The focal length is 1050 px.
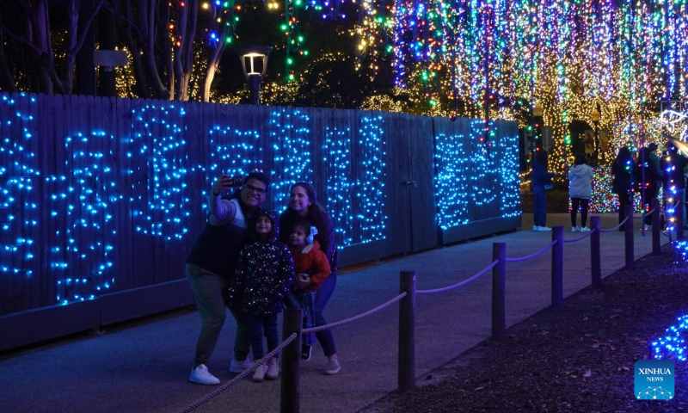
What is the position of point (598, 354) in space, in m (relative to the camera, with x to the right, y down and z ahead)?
(2.15, 1.25, 8.91)

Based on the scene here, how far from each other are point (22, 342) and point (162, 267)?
7.80ft

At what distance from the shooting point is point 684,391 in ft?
24.0

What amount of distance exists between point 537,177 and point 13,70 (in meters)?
11.6

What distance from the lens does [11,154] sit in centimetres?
945

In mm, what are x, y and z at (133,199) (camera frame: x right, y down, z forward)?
(-2214, -77, 11102)

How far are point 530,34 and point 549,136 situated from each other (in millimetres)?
7822

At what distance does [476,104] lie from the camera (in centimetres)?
3197

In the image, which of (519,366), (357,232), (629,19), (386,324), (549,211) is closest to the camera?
(519,366)

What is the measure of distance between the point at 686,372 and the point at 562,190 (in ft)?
94.8

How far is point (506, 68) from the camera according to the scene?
106 feet

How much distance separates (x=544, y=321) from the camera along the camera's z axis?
35.6ft

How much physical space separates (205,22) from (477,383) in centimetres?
1640

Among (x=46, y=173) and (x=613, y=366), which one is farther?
(x=46, y=173)

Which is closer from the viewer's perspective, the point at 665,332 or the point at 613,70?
the point at 665,332

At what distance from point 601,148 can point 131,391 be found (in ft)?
112

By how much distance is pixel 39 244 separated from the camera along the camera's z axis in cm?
977

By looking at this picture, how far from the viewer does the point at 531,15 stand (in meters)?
25.3

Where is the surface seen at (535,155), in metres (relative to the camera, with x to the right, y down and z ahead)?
(4.49, -1.20, 24.75)

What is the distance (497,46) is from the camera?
27.9 metres

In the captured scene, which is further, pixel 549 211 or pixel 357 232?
pixel 549 211

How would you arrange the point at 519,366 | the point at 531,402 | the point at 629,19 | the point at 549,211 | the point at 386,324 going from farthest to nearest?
the point at 549,211 → the point at 629,19 → the point at 386,324 → the point at 519,366 → the point at 531,402

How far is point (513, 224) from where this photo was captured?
25.2 metres
